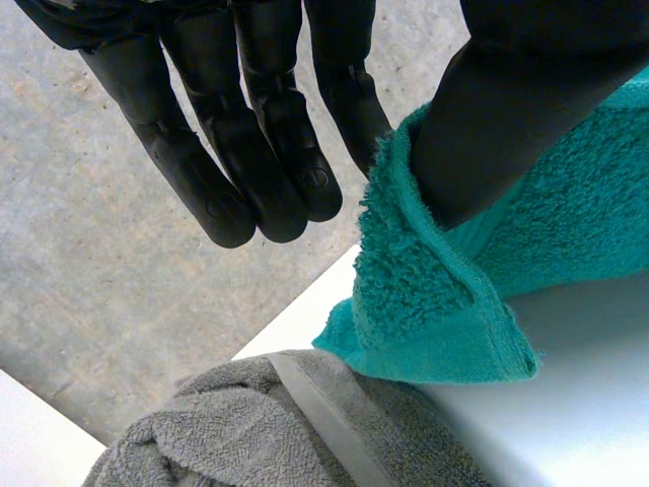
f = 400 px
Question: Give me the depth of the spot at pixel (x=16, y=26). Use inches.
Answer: 18.2 inches

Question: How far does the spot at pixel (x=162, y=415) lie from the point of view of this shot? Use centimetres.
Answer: 25.3 centimetres

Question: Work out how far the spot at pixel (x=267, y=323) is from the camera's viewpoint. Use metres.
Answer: 0.616 metres

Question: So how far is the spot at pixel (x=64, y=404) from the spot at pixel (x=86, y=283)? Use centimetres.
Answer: 17.5 centimetres

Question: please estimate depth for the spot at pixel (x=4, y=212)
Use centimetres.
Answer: 48.8 centimetres

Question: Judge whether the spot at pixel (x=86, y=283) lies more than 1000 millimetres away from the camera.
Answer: no

